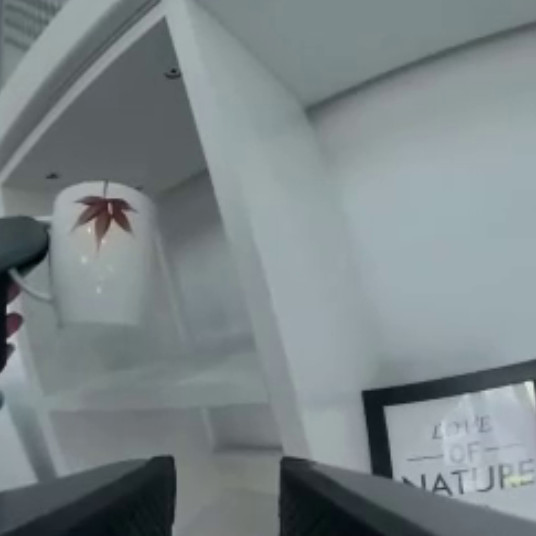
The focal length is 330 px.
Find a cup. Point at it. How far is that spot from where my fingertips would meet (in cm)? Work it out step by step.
Where the fingertips would meet: pixel (205, 440), depth ≈ 10.7 cm
Cup: pixel (102, 254), depth ≈ 20.1 cm
Ahead = object depth - fingertip depth = 20.1 - 10.7 = 9.4 cm
Right of the fingertips ≈ -7.0 cm
Down from the fingertips ≈ -7.1 cm
Total distance = sqrt(ahead^2 + right^2 + down^2) = sqrt(9.4^2 + (-7.0)^2 + (-7.1)^2) = 13.7 cm
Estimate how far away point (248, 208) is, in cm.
16.6
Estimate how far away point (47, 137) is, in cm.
26.9
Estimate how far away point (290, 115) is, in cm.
30.0
